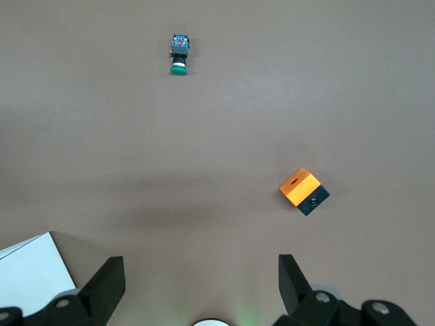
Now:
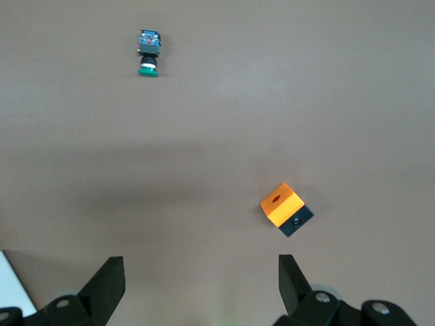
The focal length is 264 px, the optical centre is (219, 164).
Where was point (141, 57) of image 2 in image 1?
[172, 58]
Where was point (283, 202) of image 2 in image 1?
[300, 182]
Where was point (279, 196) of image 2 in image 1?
[296, 179]
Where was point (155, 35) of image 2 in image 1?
[185, 39]
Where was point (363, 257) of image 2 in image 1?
[380, 240]
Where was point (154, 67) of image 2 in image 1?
[184, 66]
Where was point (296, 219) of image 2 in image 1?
[313, 199]
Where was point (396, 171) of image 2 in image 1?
[407, 156]
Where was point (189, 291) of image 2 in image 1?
[214, 273]
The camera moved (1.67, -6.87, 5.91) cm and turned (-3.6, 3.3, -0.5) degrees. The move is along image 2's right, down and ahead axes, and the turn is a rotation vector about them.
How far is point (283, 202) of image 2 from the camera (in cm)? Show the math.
Match in image 1: (300, 182)
Lens distortion: small
Without the rotation = (300, 182) rotated by (3.6, -3.3, 0.5) degrees = (283, 166)
Shift in y = 166 - 202 = -36 px
Pixels from centre = 166 - 164 = 2 px
Depth = (focal length * move down - pixels from centre * move ahead) / shift = (264 * (-6.87) - 2 * 5.91) / (-36) = (-1813.68 - 11.82) / (-36) = -1825.5 / (-36) = 50.7 cm
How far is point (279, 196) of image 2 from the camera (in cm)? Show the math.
Match in image 1: (296, 179)
Lens distortion: small
Without the rotation = (296, 179) rotated by (3.6, -3.3, 0.5) degrees = (280, 163)
Shift in y = 163 - 196 = -33 px
Pixels from centre = 163 - 164 = -1 px
Depth = (focal length * move down - pixels from centre * move ahead) / shift = (264 * (-6.87) - (-1) * 5.91) / (-33) = (-1813.68 - (-5.91)) / (-33) = -1807.77 / (-33) = 54.8 cm
